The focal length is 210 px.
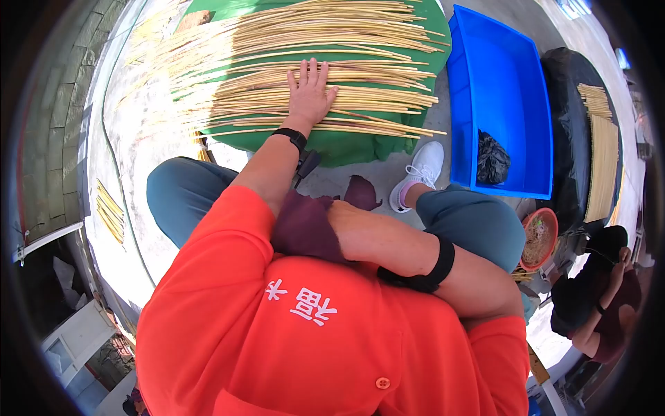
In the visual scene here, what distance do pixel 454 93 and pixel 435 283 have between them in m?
0.659

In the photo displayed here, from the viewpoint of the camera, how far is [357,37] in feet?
1.296

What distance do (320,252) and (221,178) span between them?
0.261 m

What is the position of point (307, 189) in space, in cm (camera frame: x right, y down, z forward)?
(-8.8, -5.2, 71.0)

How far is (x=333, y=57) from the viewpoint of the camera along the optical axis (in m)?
0.407

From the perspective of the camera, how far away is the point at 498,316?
18.3cm

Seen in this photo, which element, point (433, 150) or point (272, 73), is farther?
point (433, 150)

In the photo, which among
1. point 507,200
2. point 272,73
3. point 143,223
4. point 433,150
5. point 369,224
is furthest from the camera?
point 143,223

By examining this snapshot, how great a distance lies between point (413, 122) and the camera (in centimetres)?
62.1

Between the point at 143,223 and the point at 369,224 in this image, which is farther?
the point at 143,223

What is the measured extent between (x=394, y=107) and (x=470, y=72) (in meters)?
0.312

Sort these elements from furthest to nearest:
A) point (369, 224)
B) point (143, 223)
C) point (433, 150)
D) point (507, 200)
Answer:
point (143, 223) > point (507, 200) > point (433, 150) > point (369, 224)

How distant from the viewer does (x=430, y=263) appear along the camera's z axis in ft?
0.647

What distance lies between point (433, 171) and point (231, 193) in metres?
0.581

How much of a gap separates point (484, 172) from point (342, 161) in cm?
47.5

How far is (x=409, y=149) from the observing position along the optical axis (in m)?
0.644

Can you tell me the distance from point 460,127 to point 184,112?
0.844 m

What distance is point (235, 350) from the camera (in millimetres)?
112

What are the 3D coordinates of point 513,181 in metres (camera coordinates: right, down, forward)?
(0.683, -0.090, 0.592)

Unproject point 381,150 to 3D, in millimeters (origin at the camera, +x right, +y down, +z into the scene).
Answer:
(150, -173, 645)

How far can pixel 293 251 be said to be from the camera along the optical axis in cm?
22.7

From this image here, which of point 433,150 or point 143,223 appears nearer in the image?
point 433,150

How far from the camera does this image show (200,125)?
46.2 cm
